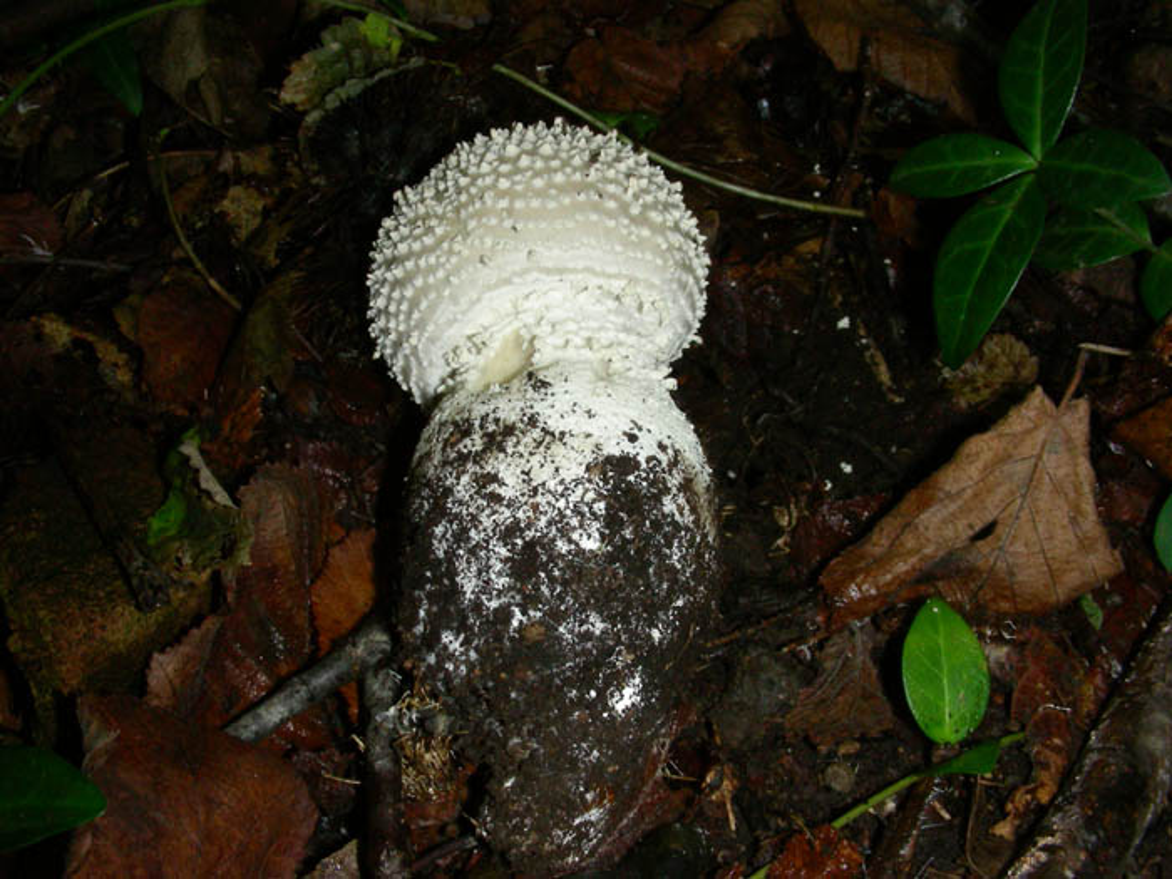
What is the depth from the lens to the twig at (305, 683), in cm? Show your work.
Edge pixels: (239, 739), (387, 630)
Real span across the line of sight ≈ 3.6 cm
Span in pixels = √((387 - 239)² + (739 - 630)²) = 184 px
Focal length ≈ 1290 px
Distance = focal length · real span / span in pixels = 1290 · 3.6 / 184 = 25.2 cm
